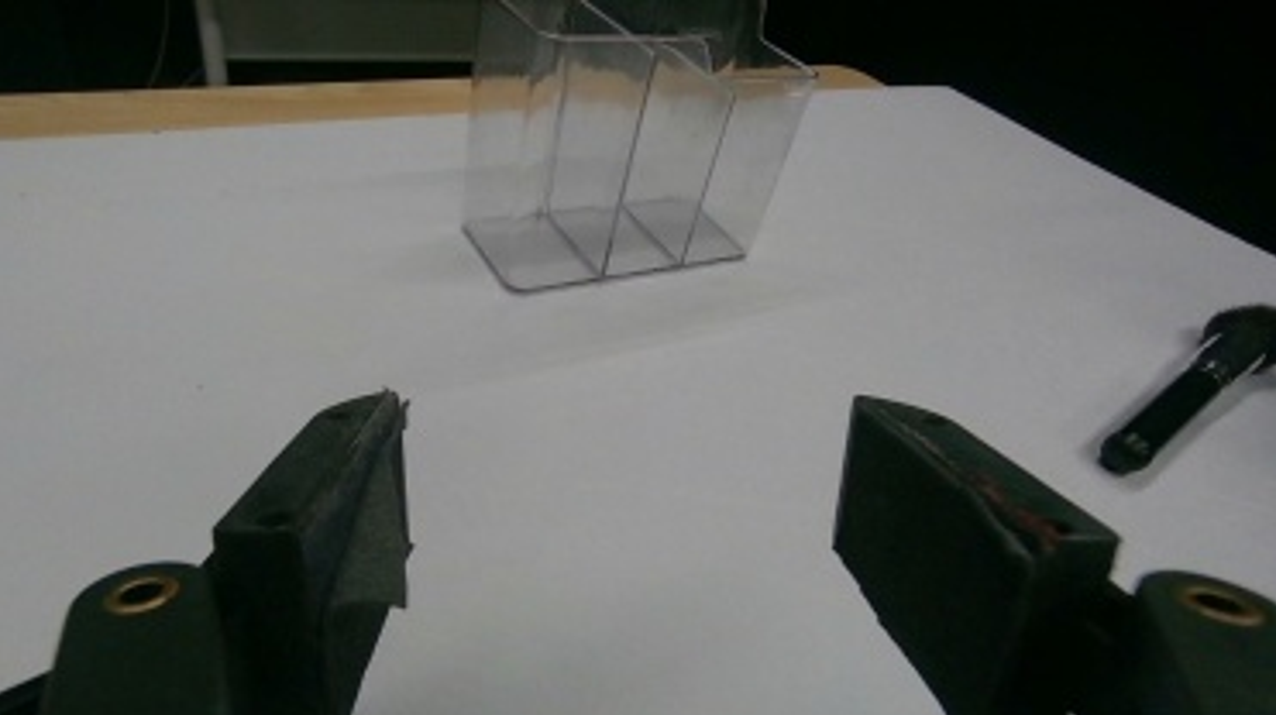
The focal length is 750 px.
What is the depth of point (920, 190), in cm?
45.0
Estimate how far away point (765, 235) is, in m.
0.378
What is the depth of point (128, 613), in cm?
6.6
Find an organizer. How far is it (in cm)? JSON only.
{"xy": [638, 101], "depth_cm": 26.6}
